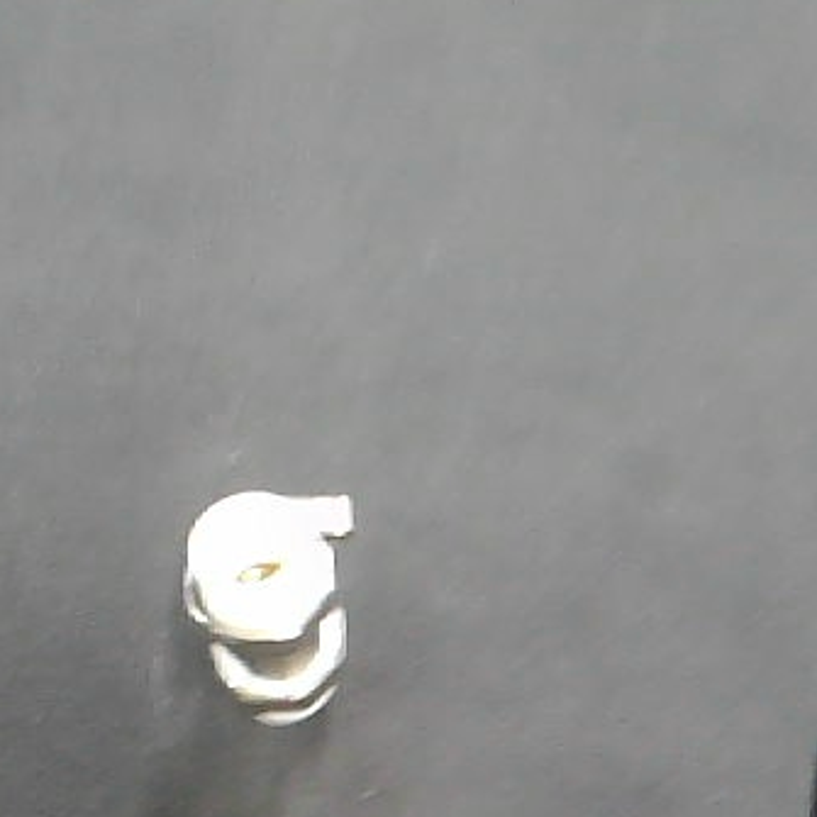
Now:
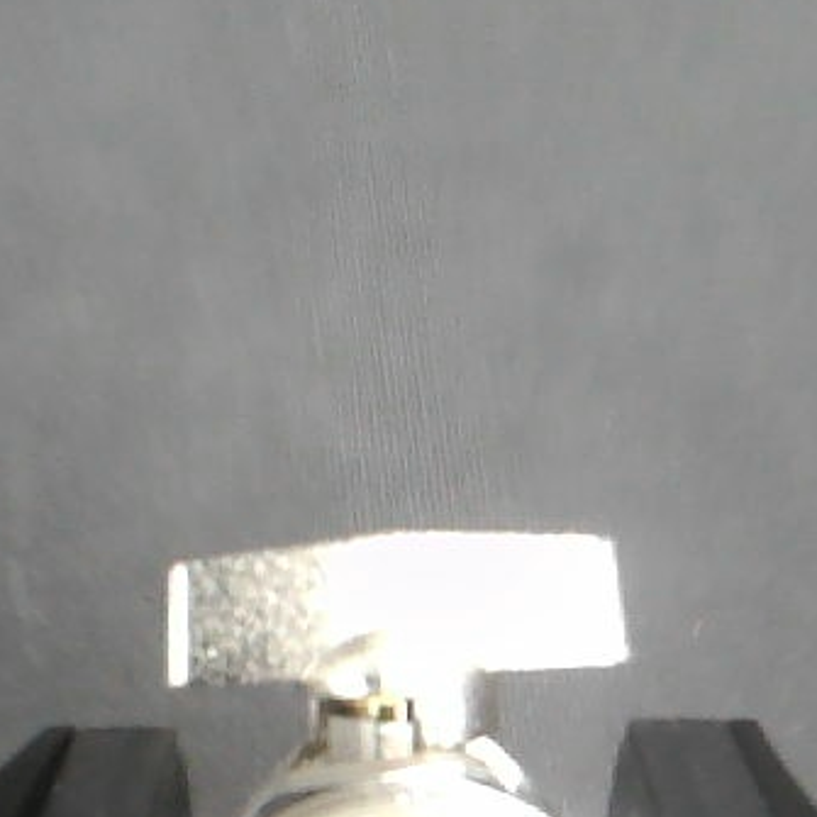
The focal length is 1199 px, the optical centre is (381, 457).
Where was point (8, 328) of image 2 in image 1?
[197, 422]
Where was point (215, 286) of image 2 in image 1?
[367, 416]
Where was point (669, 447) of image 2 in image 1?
[721, 609]
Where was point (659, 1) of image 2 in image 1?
[761, 239]
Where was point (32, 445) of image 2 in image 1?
hidden
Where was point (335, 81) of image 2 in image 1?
[485, 264]
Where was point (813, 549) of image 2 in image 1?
out of view
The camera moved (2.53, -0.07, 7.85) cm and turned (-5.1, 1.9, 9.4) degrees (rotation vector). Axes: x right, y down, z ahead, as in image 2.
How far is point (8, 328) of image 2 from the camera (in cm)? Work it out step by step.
In image 1: (197, 422)
Lens distortion: small
Corrected for the turn = (197, 422) rotated by (5.1, -1.9, -9.4) degrees = (143, 349)
Parallax in x = 143 − 8 = 135 px
Pixels from centre = 143 − 381 = -238 px
Depth = (focal length × move right − pixels from centre × move ahead) / parallax = (1199 × 2.53 − (-238) × 7.85) / 135 = (3033.47 − (-1868.3)) / 135 = 4901.77 / 135 = 36.3 cm
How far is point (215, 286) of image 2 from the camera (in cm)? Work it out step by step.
In image 1: (367, 416)
Lens distortion: small
Corrected for the turn = (367, 416) rotated by (5.1, -1.9, -9.4) degrees = (312, 315)
Parallax in x = 312 − 215 = 97 px
Pixels from centre = 312 − 381 = -69 px
Depth = (focal length × move right − pixels from centre × move ahead) / parallax = (1199 × 2.53 − (-69) × 7.85) / 97 = (3033.47 − (-541.65)) / 97 = 3575.12 / 97 = 36.9 cm
